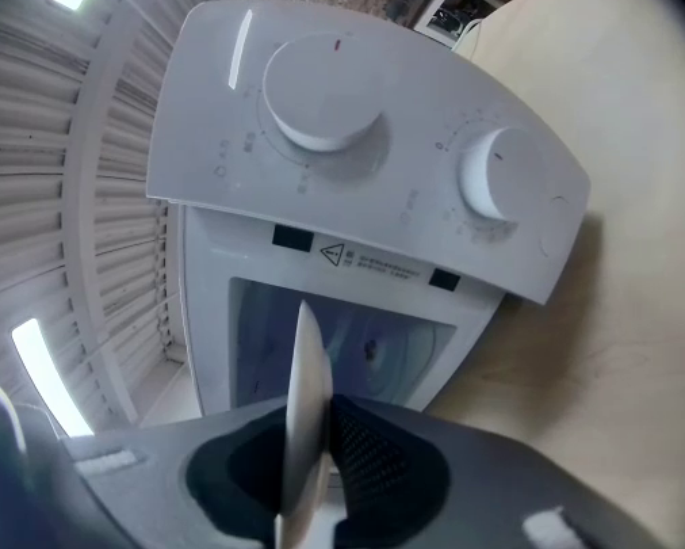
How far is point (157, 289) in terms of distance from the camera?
2163 millimetres

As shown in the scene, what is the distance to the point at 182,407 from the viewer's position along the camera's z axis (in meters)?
1.90

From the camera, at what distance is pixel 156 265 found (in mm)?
2080

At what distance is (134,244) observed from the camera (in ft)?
5.36

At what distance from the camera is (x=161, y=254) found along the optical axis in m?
2.16

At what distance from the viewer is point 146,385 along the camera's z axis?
1879 mm
